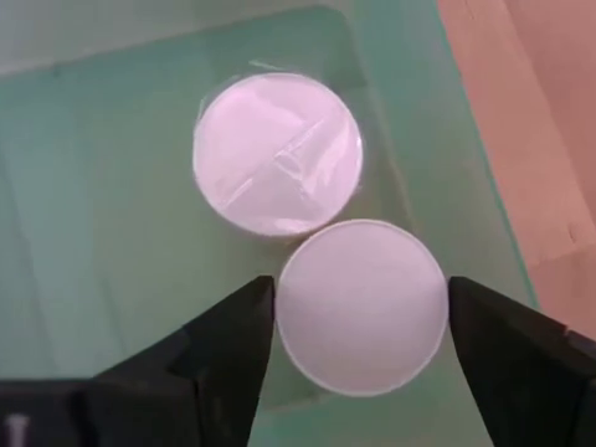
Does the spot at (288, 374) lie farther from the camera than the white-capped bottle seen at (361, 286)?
Yes
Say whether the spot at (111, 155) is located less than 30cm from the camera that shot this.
Yes
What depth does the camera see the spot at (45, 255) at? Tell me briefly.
It's roughly 18.2cm from the lens.
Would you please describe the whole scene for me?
Two round, pale pinkish-white tops are seen from above, sitting next to each other in a greenish, translucent-looking container. Two dark gripper fingers are on either side of the nearer one, while the other has a shiny, clear, wrinkled film over it. A pinkish-orange surface is visible on the right.
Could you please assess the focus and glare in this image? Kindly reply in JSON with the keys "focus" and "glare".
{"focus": "slightly soft", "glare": "mild reflections on shiny surfaces"}
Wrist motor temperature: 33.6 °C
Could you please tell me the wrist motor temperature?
The wrist motor temperature is 33.6 °C.
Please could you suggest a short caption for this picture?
Gripper around a round, pale top
